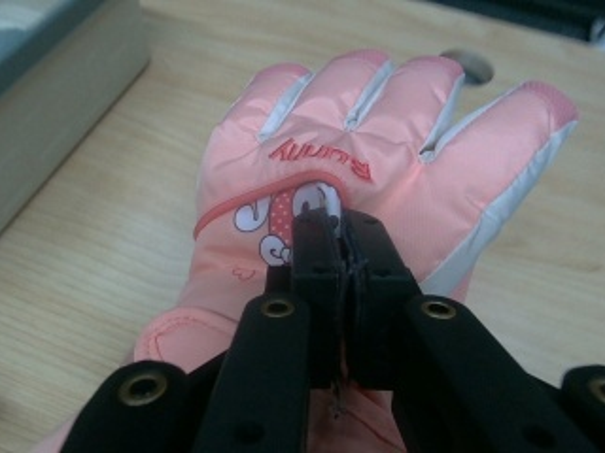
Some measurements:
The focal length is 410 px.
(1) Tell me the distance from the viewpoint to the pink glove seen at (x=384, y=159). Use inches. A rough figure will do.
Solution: Close to 5 inches.
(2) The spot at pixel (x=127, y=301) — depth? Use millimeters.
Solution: About 229 millimeters.
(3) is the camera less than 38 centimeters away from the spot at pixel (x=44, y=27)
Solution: yes
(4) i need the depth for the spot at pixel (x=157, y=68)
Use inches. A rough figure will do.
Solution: Looks like 13 inches.
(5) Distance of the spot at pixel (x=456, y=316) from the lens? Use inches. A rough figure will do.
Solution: It's 3 inches away.
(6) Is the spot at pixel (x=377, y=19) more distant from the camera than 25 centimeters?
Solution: yes
